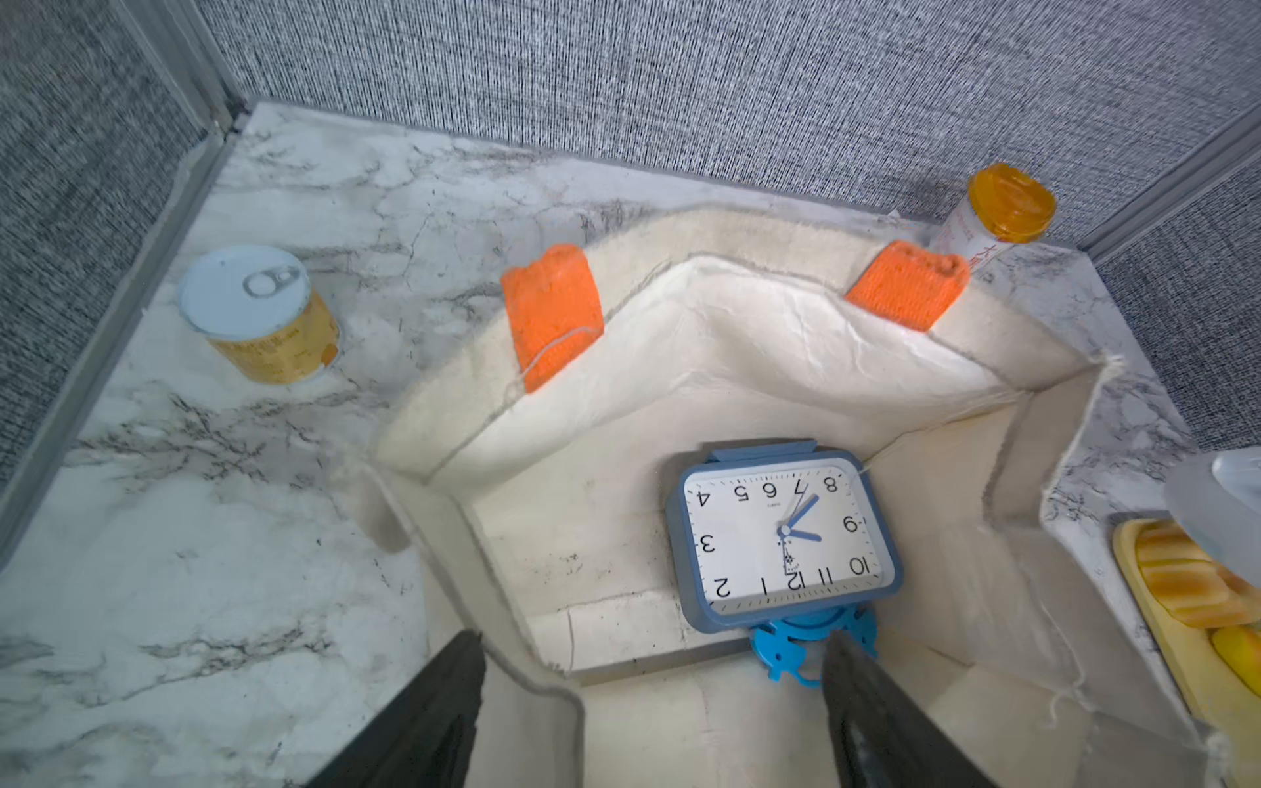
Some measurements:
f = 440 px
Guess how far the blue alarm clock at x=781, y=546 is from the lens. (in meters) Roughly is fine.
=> 0.29 m
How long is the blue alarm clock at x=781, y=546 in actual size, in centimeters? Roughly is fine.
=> 15 cm
